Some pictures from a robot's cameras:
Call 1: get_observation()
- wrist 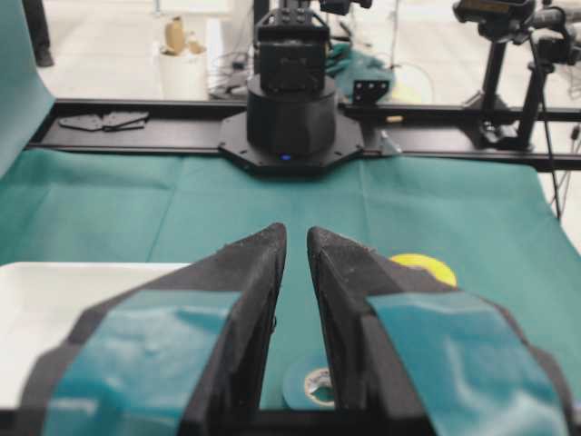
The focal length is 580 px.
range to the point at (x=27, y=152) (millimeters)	822
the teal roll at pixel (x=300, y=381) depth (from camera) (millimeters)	449
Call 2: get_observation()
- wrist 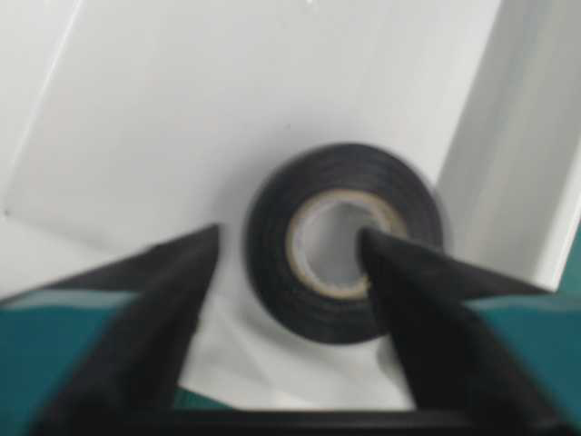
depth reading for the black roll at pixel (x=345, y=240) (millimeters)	215
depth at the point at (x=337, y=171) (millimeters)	182
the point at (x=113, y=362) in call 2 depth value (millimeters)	96
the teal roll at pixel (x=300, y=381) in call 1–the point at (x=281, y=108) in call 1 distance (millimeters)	428
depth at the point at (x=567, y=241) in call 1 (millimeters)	655
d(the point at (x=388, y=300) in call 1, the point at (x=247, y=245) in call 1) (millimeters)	52
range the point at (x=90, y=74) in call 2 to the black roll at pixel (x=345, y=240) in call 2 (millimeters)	118
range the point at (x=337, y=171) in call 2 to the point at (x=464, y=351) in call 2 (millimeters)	94
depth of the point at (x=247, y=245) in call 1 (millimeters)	138
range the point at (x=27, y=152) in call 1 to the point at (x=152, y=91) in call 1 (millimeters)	2241
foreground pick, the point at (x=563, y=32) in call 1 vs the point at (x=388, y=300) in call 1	point at (x=388, y=300) in call 1
